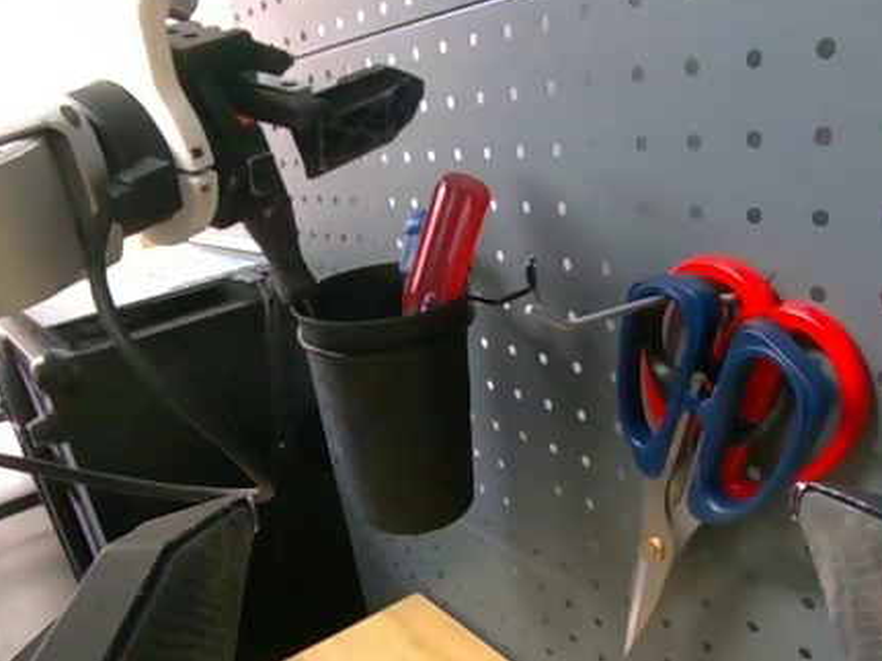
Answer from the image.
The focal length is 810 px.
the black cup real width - 7 cm.
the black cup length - 13 cm.
